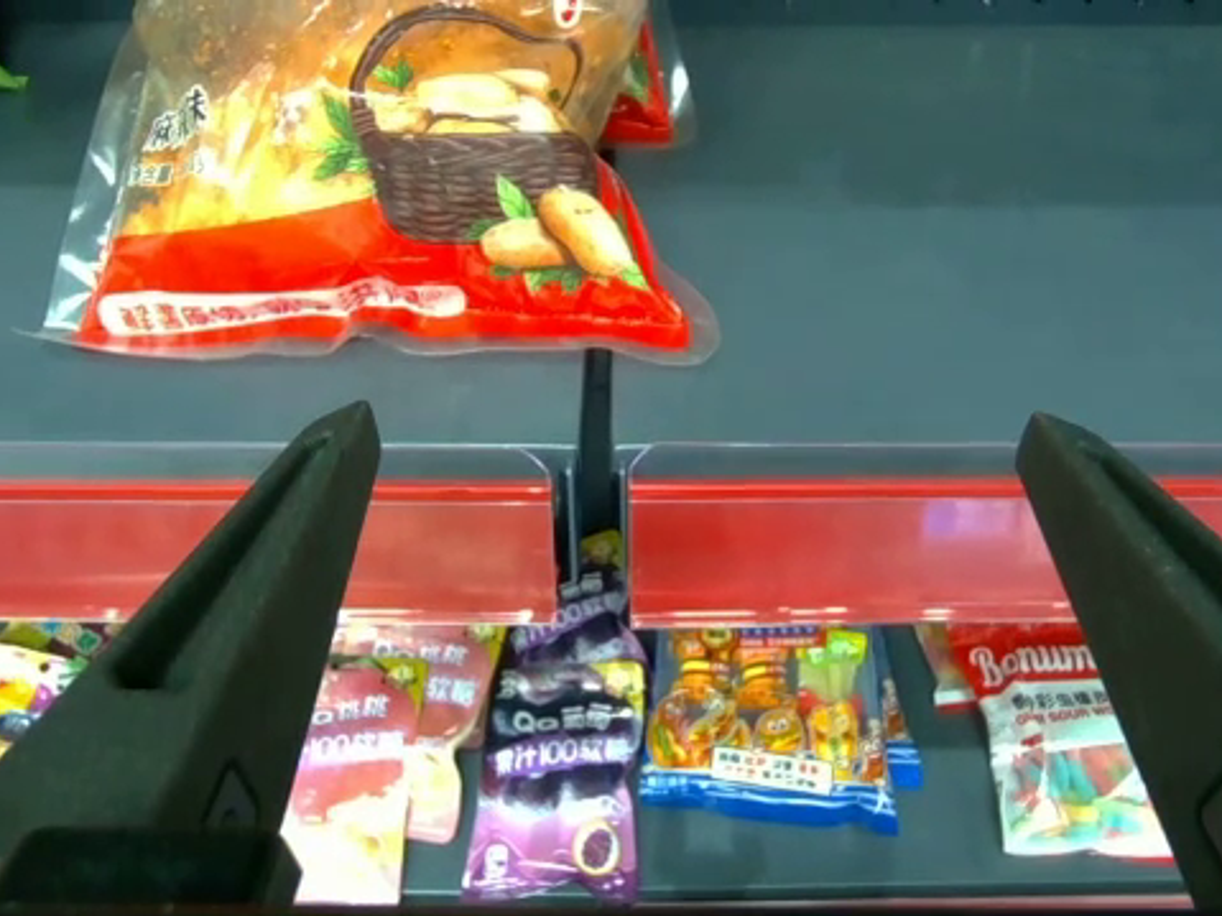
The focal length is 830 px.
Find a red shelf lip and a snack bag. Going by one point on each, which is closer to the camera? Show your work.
Red shelf lip: at (758, 549), depth ≈ 21.6 cm
Snack bag: at (764, 718), depth ≈ 56.2 cm
Compare the depths: 21.6 < 56.2
Closer: red shelf lip
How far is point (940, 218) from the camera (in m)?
0.30
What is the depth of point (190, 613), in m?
0.09
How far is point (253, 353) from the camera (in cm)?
24.7
